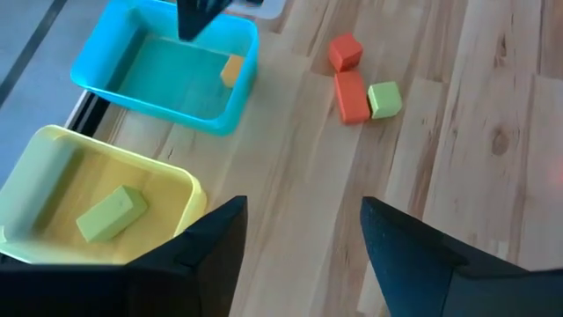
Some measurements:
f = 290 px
Operator: Could the gripper sweep through the whole right half of the photo and hit the green cube at <385, 99>?
Options: yes | no
Robot: yes
Operator: After turning the picture upside down, would the light green block at <111, 212> end up nearer the bottom edge than the green cube at <385, 99>?
Options: yes | no
Robot: no
Operator: Should a stitched panorama frame go on the right or left edge to reveal more space on the light green block at <111, 212>'s side of the gripper?
Options: right | left
Robot: left
